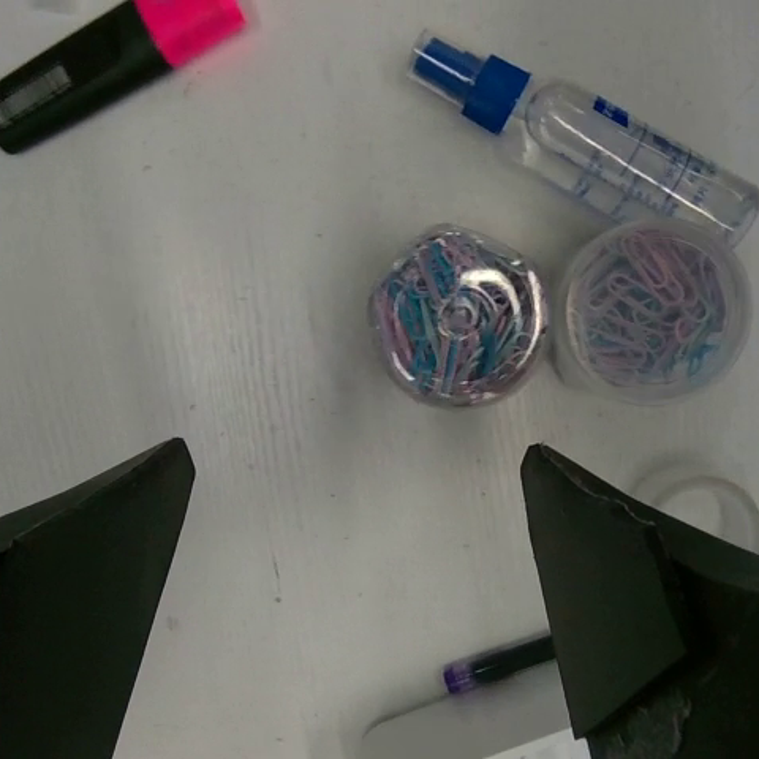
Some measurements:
(1) How far past the fingertips, in the pointing direction, is the pink highlighter? (in metres)
Solution: roughly 0.151 meters
(2) Quick one: lateral offset from the jaws to the pink highlighter? (in metres)
Solution: left: 0.080 meters
